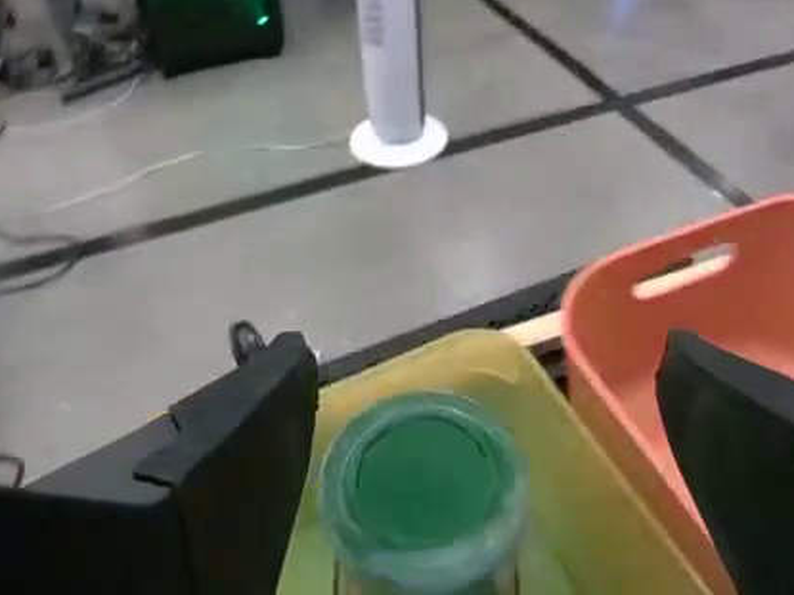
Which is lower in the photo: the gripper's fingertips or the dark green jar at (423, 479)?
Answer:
The dark green jar at (423, 479) is lower in the photo.
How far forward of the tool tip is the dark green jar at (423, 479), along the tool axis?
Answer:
Estimated 1.1 cm.
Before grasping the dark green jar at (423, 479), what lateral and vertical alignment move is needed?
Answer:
About 1.1 cm left and 3.4 cm down.
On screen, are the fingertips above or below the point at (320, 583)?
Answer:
The fingertips appear above the point at (320, 583) in the image.
